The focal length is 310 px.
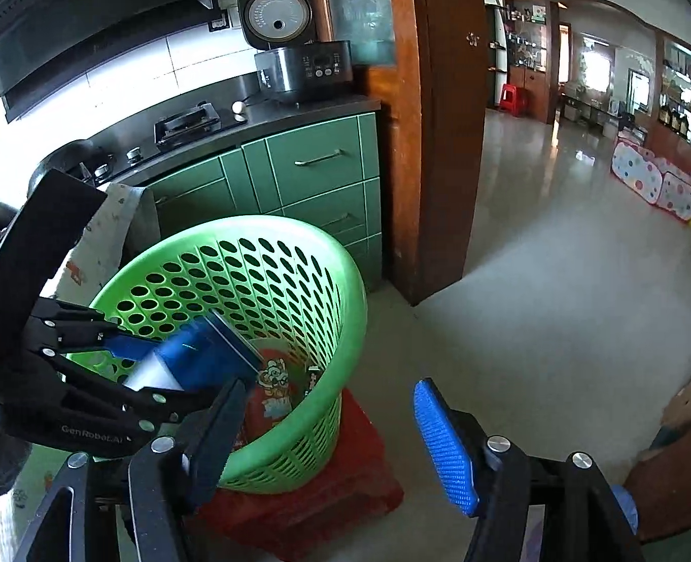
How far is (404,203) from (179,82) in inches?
37.25

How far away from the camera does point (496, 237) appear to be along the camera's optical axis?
59.26 inches

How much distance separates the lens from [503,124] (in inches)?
128.70

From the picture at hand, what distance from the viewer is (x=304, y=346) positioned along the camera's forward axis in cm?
39.0

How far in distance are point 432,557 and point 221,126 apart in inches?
50.48

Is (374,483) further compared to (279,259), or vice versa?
(374,483)

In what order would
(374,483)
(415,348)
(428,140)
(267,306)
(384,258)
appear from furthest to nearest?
(384,258)
(415,348)
(428,140)
(374,483)
(267,306)

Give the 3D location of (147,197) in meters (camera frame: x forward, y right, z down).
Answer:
(0.602, -0.452, -0.204)

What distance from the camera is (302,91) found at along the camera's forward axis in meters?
0.763

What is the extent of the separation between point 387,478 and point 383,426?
359mm

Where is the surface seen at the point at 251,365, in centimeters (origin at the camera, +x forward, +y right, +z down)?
(19.5, -6.2, 5.6)

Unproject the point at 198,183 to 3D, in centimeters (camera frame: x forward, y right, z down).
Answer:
(68.2, -35.7, -24.6)

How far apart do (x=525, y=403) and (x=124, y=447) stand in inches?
42.81

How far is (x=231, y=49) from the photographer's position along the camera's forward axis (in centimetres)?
89.0

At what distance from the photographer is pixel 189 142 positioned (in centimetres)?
67.3

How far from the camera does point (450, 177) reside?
0.909 metres

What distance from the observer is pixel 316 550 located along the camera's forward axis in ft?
1.929

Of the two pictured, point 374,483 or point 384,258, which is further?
point 384,258

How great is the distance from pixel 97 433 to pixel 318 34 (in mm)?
1263

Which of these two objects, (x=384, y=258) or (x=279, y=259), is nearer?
(x=279, y=259)

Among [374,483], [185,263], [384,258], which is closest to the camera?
[185,263]

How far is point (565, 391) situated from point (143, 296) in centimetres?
121.6

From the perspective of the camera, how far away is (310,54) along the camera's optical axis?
69.7 cm
